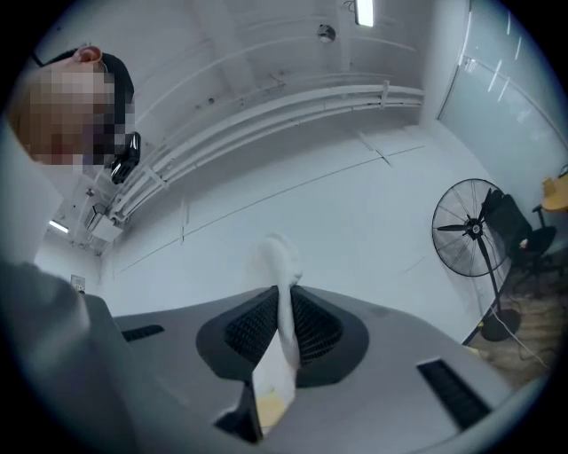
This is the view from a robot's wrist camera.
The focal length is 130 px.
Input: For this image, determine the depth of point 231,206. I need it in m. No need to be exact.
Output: 1.43 meters
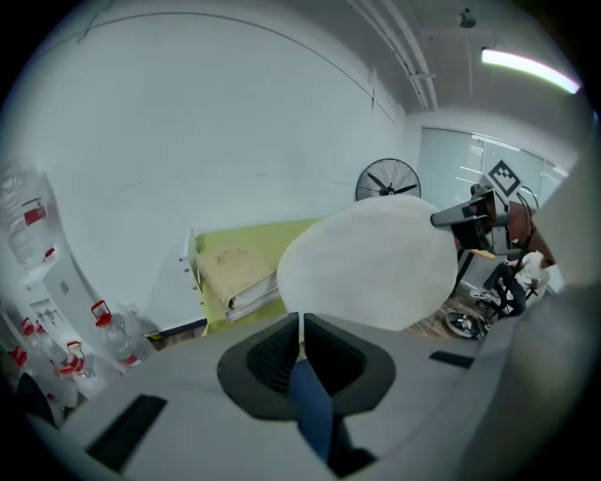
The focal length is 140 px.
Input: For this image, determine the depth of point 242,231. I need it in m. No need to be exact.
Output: 0.82 meters
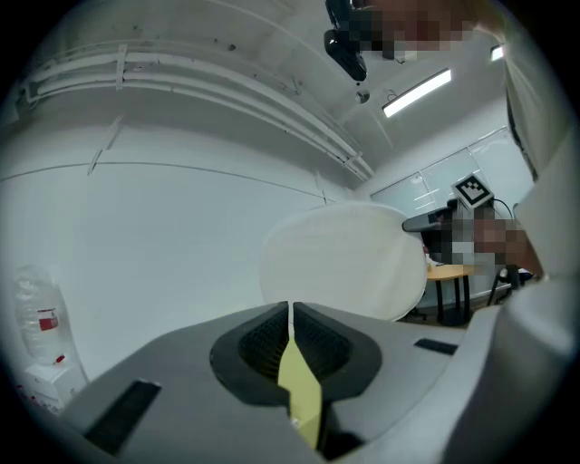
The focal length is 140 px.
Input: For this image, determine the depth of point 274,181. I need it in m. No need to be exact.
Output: 1.45 meters
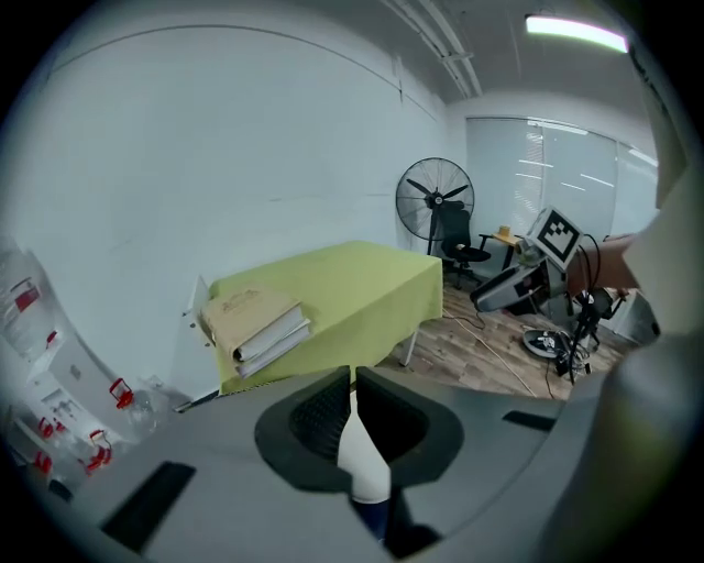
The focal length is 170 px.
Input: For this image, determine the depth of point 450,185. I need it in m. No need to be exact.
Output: 1.33 meters
